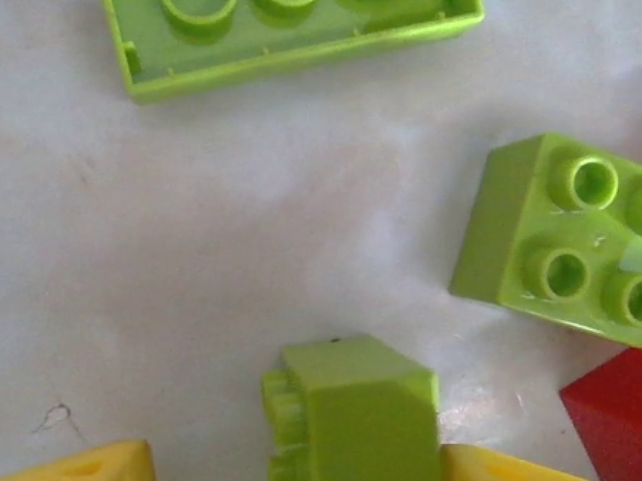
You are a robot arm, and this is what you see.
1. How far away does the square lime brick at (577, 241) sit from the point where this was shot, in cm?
From where the picture was taken, the square lime brick at (577, 241) is about 10.0 centimeters away.
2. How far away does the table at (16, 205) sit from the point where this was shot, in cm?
From where the picture was taken, the table at (16, 205) is about 9.8 centimeters away.
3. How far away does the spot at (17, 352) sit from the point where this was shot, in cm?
From where the picture was taken, the spot at (17, 352) is about 9.8 centimeters away.
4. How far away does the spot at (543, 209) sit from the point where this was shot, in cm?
From where the picture was taken, the spot at (543, 209) is about 9.9 centimeters away.
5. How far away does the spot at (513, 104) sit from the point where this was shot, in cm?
From where the picture was taken, the spot at (513, 104) is about 11.9 centimeters away.
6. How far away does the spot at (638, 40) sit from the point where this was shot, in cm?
From where the picture was taken, the spot at (638, 40) is about 12.5 centimeters away.
